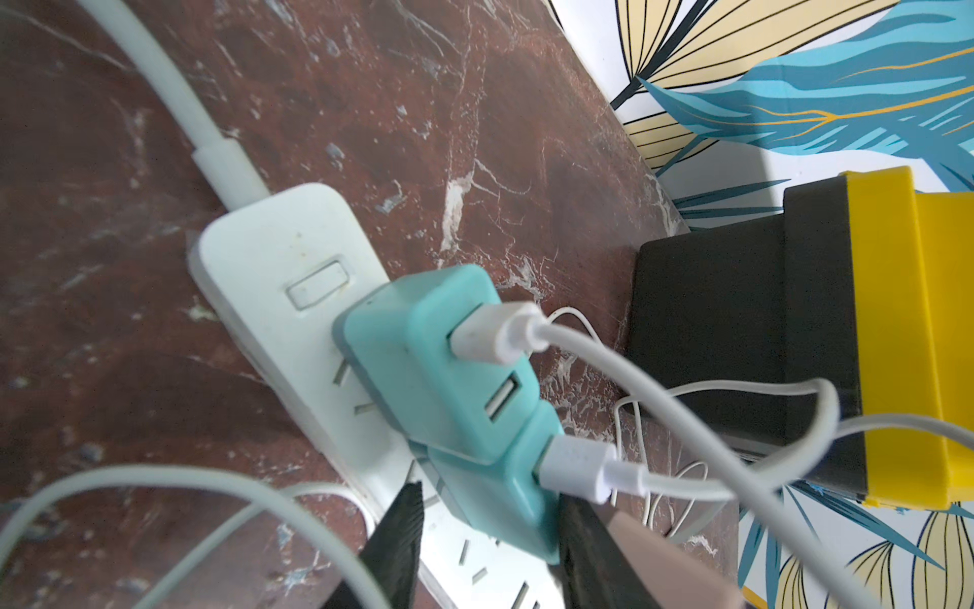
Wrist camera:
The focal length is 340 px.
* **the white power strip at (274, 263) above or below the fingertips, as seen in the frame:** above
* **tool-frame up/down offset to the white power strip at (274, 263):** up by 5.6cm
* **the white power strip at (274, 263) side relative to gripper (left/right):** left
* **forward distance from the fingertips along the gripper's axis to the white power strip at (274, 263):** 2.3cm
